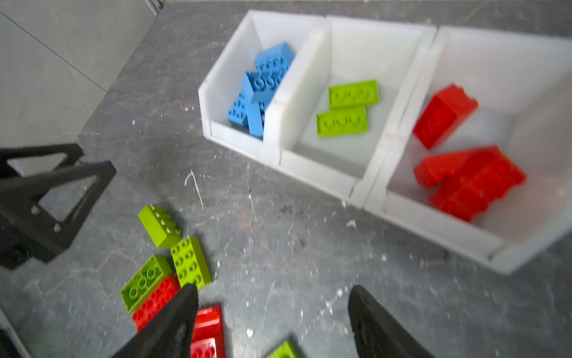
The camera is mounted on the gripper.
In the camera image, which way should you move to go from the lime green brick at (189, 261) toward the blue brick at (277, 57), right or left?
A) left
B) right
B

As the camera sees it, on which side, right or left, is the lime green brick at (189, 261) free to be touched without a sideways swipe also catching the blue brick at (277, 57)?
A) right
B) left
B

